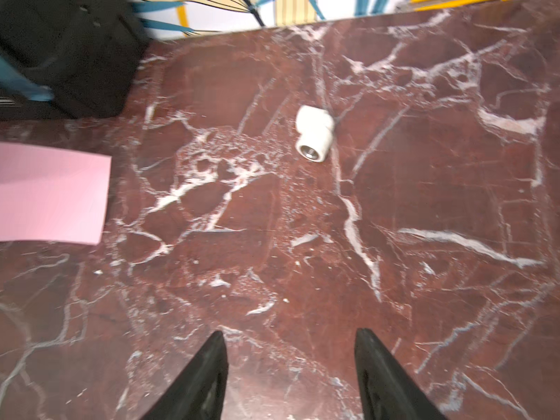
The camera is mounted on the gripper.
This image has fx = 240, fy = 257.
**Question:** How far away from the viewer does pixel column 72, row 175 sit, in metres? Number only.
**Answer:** 0.378

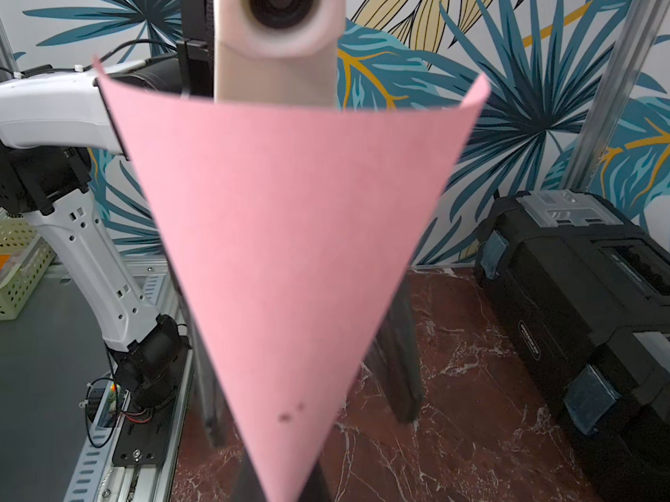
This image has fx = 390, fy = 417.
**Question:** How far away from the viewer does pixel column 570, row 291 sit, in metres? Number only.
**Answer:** 0.573

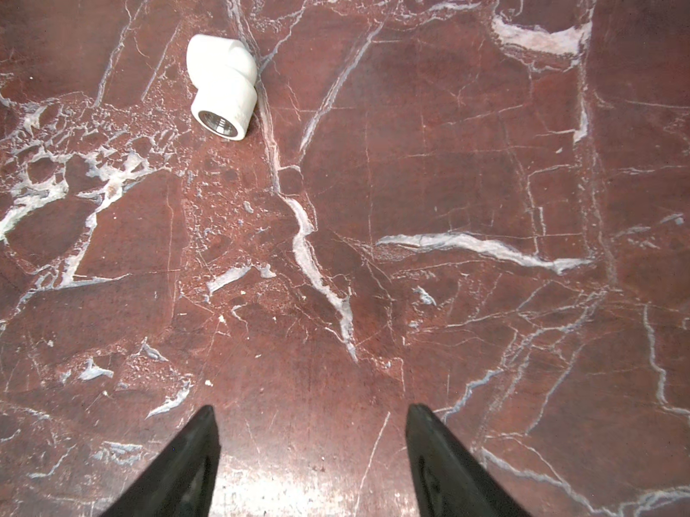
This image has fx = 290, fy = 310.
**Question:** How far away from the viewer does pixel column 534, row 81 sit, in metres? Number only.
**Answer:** 0.223

